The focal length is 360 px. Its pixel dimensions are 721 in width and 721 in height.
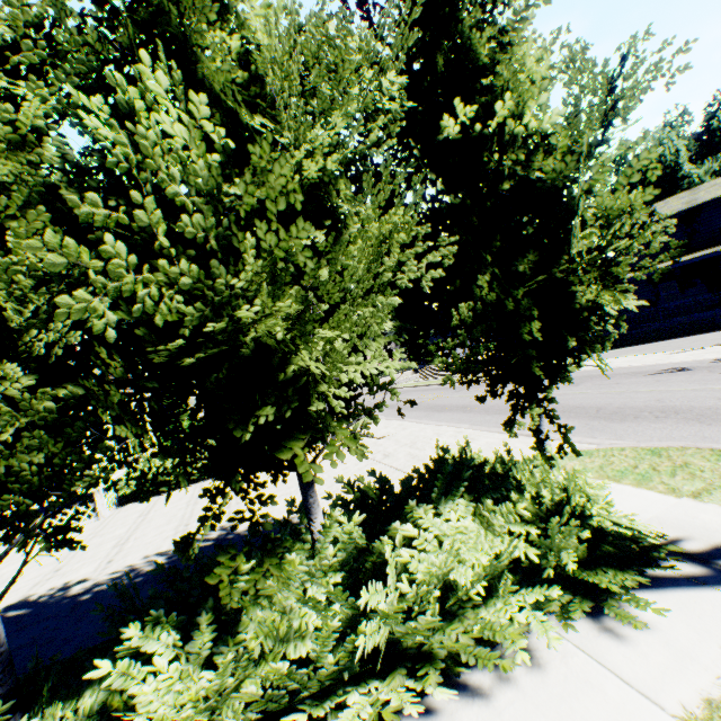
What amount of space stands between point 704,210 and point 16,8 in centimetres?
3481

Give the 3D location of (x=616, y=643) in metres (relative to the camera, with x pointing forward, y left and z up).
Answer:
(2.88, -2.05, -2.26)

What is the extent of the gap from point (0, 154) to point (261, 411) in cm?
236

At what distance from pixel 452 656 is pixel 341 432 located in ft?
7.29

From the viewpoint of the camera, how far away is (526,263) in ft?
12.5

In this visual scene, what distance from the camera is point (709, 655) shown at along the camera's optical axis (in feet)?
8.56

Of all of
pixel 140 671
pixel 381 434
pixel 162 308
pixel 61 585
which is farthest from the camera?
pixel 381 434

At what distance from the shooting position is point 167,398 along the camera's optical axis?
10.0ft

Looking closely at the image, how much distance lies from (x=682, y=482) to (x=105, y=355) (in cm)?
689

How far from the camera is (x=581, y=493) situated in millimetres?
3859

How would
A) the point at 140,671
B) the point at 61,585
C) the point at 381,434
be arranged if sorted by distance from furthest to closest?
the point at 381,434 → the point at 61,585 → the point at 140,671

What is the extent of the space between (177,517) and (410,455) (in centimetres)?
671

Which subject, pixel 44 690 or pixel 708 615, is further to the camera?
pixel 708 615

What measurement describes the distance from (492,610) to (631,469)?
13.2ft

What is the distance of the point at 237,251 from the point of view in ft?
9.94

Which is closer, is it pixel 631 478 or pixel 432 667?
pixel 432 667

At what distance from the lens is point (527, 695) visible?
265cm

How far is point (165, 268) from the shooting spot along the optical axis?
1.86m

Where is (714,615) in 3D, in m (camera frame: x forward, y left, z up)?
(2.91, -2.86, -2.06)

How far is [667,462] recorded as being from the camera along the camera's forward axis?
18.8ft

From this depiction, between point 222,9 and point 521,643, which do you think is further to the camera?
point 222,9

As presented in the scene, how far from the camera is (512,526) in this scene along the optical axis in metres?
3.64

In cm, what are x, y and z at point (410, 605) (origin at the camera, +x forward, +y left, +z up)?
(337, -47, -229)
